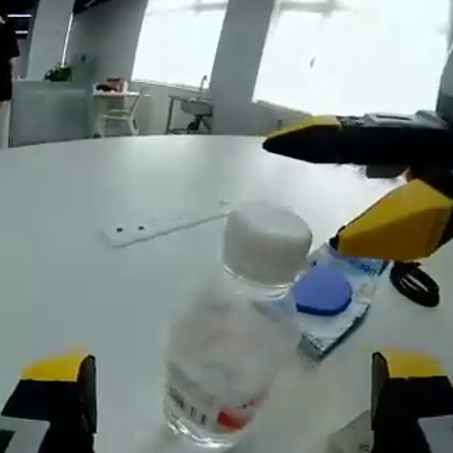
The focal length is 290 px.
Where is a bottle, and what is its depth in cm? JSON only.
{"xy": [234, 335], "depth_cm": 10.8}
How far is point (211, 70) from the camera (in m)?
3.131
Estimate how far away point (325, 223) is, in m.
0.609
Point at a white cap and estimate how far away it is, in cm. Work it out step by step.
Position in the image: (266, 237)
Endpoints: (225, 233), (307, 254)
Apparent size = √((307 − 225)² + (254 − 233)²) = 85 px
Physical size ≈ 3.1 cm
Depth = focal length × physical size ÷ apparent size = 290 × 3.1 ÷ 85 = 10.6 cm
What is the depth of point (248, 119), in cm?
292.7
